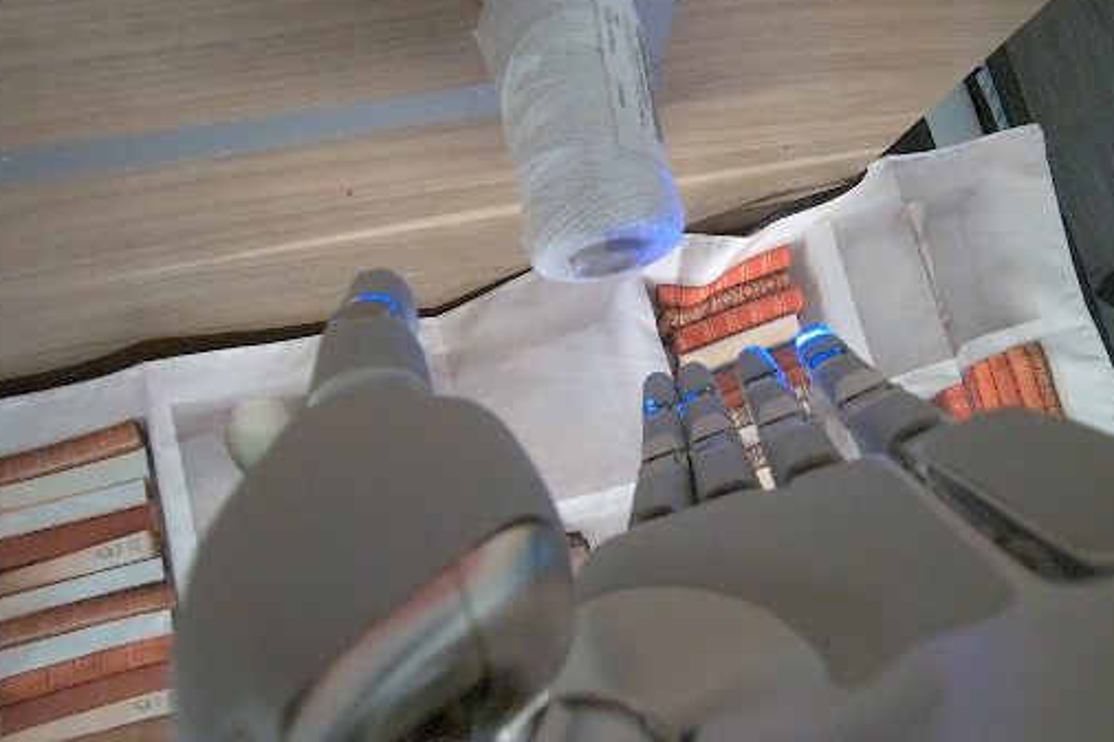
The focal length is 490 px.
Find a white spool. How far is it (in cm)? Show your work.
Pixel: (560, 25)
Edge pixels: (506, 123), (649, 90)
Size in the image = √((649 − 506)² + (123 − 90)²) = 147 px
Real size ≈ 4.4 cm
Depth = focal length × real size ÷ size in the image = 490 × 4.4 ÷ 147 = 14.7 cm
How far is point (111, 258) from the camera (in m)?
0.268
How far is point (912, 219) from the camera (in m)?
0.450
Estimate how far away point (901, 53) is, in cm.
26.0
